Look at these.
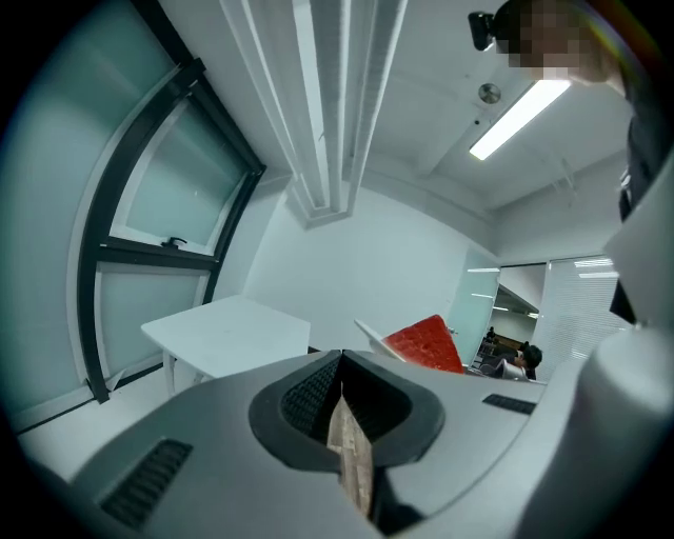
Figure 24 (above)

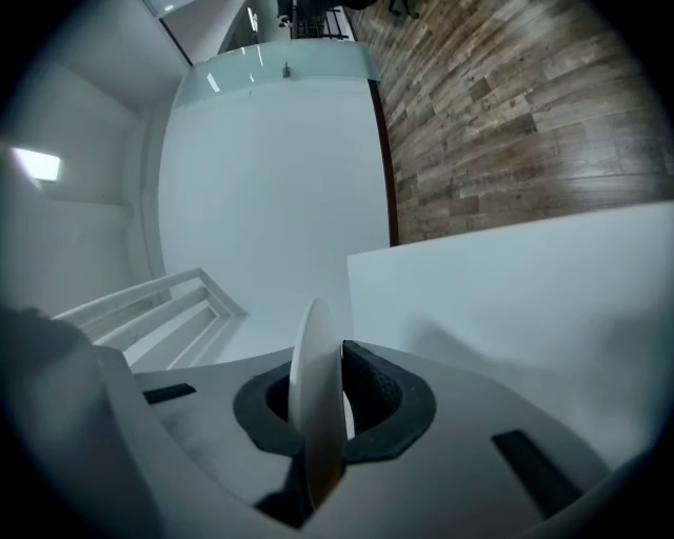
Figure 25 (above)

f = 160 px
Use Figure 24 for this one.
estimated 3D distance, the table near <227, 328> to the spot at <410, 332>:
76.4 cm
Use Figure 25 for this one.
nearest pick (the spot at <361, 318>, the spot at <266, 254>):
the spot at <361, 318>
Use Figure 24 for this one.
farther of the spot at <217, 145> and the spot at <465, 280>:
the spot at <465, 280>
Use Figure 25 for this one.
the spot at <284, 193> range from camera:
125.8 cm
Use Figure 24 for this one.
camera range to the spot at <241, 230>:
109.9 cm
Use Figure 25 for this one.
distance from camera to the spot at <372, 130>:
123.5 cm
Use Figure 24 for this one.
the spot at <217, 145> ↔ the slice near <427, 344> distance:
130.0 cm
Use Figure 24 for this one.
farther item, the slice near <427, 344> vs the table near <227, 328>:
the table
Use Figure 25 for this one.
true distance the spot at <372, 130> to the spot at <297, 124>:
70.5 cm
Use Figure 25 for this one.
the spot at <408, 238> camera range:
130.2 cm
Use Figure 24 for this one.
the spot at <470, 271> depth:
206.7 cm
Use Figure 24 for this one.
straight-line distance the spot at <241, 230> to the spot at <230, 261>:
26.0 cm
